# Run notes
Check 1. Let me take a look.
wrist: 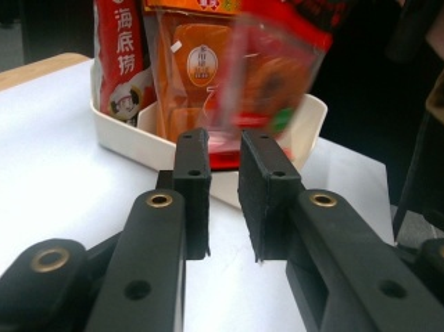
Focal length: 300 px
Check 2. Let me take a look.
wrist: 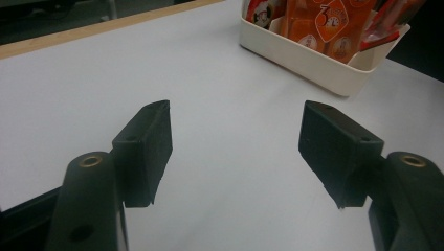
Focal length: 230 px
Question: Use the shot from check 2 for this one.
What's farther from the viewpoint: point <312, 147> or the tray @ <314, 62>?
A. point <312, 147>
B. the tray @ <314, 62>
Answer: B. the tray @ <314, 62>

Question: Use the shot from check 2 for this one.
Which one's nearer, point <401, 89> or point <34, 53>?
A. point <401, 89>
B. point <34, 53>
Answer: B. point <34, 53>

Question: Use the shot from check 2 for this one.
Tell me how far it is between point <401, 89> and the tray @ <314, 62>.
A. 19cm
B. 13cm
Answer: A. 19cm

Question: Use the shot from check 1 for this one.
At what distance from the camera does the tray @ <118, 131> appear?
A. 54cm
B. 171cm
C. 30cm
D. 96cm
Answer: C. 30cm

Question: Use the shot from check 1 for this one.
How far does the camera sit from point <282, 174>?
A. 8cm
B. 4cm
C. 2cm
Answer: A. 8cm

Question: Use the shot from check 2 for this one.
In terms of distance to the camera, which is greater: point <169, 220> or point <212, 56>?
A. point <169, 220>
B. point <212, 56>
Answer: B. point <212, 56>

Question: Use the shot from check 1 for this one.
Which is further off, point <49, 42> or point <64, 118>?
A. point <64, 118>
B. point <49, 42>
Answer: B. point <49, 42>

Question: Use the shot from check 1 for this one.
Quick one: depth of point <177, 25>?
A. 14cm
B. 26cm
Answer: B. 26cm

